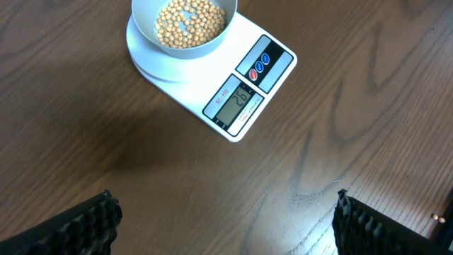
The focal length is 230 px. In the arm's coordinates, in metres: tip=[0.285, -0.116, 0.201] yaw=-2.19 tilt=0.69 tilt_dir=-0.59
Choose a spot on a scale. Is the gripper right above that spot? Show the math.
Scale: pixel (205, 80)
Going straight down, the gripper lands at: (229, 190)
Gap right in the image ≈ -0.033 m
Gap up in the image ≈ 0.139 m
Image right, in the arm's axes = (cos(yaw), sin(yaw)) = (cos(-2.19), sin(-2.19)) = (-0.580, -0.814)
Image up, in the arm's axes = (-sin(yaw), cos(yaw)) = (0.814, -0.580)
Move = gap right × image right + gap up × image up = -0.033 × (-0.580, -0.814) + 0.139 × (0.814, -0.580) = (0.132, -0.054) m
New position = tip + move = (0.285, -0.116) + (0.132, -0.054) = (0.417, -0.170) m
Distance to move = √(0.132² + (-0.054)²) = 0.143 m
Lined up (within 0.02 m)? 0.143 ≥ 0.02, so no
